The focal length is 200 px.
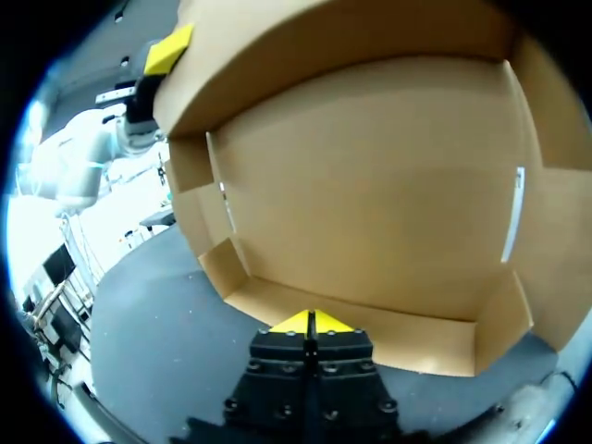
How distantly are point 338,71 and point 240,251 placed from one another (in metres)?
0.156

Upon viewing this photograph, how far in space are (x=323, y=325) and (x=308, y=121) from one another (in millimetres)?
103

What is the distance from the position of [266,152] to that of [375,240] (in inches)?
3.17

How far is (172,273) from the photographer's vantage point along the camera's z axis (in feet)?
0.742

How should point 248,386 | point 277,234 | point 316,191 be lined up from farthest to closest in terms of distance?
point 277,234, point 316,191, point 248,386

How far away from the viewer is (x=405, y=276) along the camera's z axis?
0.094 m

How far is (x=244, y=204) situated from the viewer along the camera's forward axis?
0.138 metres

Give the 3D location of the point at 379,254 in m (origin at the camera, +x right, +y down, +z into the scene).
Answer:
(0.037, 0.009, 0.098)

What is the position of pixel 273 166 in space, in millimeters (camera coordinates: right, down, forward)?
(-22, -43, 110)

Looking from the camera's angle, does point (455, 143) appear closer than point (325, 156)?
Yes

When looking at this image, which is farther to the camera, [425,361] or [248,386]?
[425,361]

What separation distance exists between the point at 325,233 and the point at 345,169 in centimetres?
3.9

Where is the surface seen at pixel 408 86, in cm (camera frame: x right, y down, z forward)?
(4.0, -6.2, 5.3)

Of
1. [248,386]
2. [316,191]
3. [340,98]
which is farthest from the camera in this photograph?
[316,191]

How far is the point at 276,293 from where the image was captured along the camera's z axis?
6.01 inches

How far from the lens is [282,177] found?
110 mm

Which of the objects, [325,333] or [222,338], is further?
[222,338]

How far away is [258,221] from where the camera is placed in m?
0.138

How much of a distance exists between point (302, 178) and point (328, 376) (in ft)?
0.312

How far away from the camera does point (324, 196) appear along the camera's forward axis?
0.100 meters

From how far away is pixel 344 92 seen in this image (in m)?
0.069

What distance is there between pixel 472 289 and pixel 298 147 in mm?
121

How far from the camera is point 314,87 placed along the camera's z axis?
0.243ft
